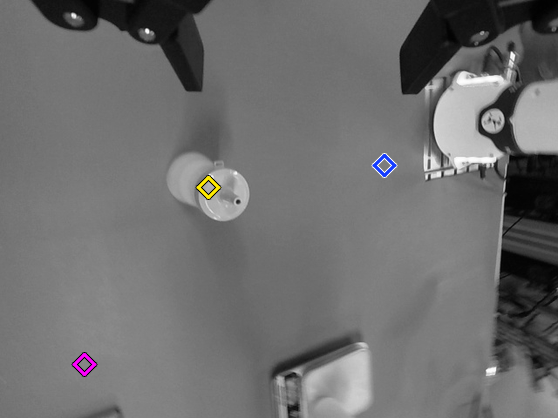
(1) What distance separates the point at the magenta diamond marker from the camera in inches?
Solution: ~18.1 in.
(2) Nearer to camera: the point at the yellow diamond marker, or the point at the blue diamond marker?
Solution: The point at the yellow diamond marker.
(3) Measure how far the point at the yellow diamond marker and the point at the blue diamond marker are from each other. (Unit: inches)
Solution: ~15.9 in.
